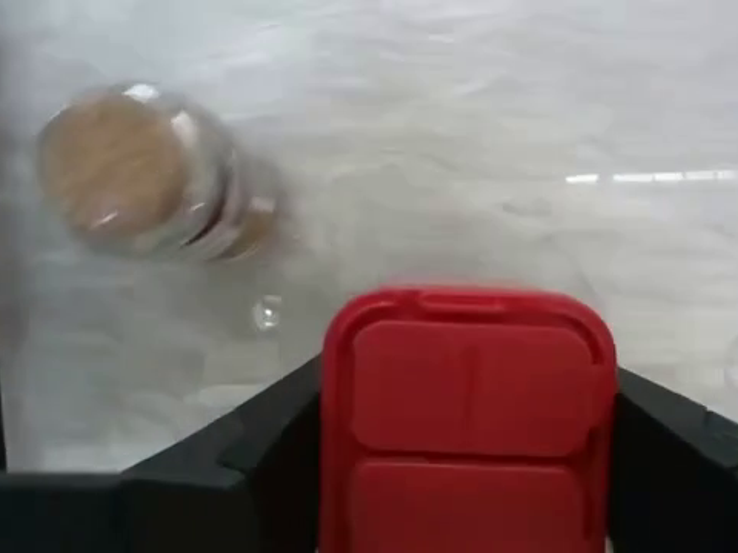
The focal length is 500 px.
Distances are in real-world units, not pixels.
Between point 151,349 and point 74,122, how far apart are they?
0.283 feet

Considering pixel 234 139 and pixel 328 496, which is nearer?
pixel 328 496

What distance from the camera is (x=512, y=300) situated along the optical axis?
0.076 meters

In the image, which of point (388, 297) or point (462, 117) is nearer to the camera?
point (388, 297)

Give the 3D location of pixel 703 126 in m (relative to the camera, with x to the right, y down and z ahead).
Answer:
(0.107, -0.048, 0.150)

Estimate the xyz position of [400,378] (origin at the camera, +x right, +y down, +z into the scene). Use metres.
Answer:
(0.005, 0.016, 0.076)

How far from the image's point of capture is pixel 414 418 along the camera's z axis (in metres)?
0.076

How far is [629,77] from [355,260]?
0.105m

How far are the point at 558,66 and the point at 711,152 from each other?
56mm

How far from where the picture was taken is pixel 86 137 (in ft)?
0.362

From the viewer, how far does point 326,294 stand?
166 millimetres

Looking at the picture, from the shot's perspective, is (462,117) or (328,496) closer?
(328,496)

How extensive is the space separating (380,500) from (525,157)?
0.119 metres

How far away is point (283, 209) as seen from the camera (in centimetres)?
16.7

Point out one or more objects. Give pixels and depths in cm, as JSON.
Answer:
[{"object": "round tan-lidded jar", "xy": [143, 169], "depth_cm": 11.0}, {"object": "red-topped blocky spice jar", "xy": [468, 415], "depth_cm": 7.5}]

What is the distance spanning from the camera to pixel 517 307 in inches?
2.96

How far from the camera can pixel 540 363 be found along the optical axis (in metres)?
0.074

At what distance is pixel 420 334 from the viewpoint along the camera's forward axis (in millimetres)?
76
